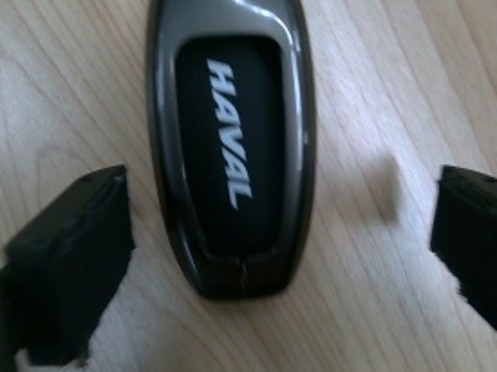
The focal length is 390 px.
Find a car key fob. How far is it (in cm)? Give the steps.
Pixel: (230, 100)
Opposite edges: (151, 125), (313, 119)
Span in pixels = sqrt((313 - 151)^2 + (125 - 119)^2) = 162 px
Physical span ≈ 3.9 cm
Depth = focal length * physical span / span in pixels = 390 * 3.9 / 162 = 9.4 cm
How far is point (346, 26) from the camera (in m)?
0.11
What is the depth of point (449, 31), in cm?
11.1
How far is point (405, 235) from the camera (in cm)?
11.6
